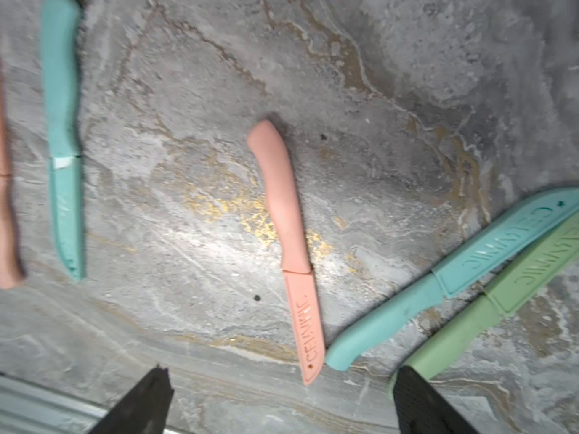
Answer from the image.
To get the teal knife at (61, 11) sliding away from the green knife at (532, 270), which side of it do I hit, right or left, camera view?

right

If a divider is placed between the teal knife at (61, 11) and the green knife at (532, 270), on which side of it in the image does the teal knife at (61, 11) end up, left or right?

left

